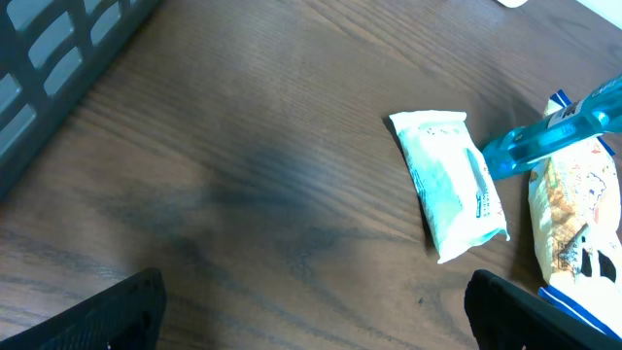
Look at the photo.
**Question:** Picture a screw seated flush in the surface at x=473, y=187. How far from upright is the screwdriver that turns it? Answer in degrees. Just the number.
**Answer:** 7

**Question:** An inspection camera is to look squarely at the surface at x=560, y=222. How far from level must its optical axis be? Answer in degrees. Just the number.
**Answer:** 71

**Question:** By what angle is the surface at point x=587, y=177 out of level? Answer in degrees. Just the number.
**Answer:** 5

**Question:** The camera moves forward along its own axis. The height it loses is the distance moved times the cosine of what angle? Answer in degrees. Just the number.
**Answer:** 30

